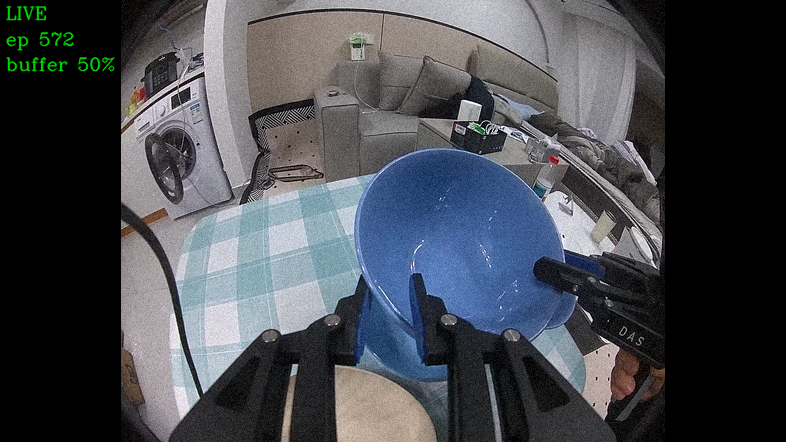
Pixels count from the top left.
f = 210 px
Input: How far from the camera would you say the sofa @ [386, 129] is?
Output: 105.0 cm.
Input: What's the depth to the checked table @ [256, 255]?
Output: 32.7 cm.
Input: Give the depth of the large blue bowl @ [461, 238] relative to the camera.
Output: 20.0 cm.
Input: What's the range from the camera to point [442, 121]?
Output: 82.9 cm.
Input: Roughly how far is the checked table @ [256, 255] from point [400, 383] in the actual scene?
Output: 32.1 cm.
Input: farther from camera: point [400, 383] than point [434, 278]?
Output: Yes.
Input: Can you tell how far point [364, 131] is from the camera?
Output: 100.3 cm.
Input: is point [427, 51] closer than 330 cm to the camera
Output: Yes.
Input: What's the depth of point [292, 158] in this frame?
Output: 148.7 cm.
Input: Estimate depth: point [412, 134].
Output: 105.0 cm.
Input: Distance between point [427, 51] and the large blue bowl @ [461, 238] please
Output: 190.4 cm.
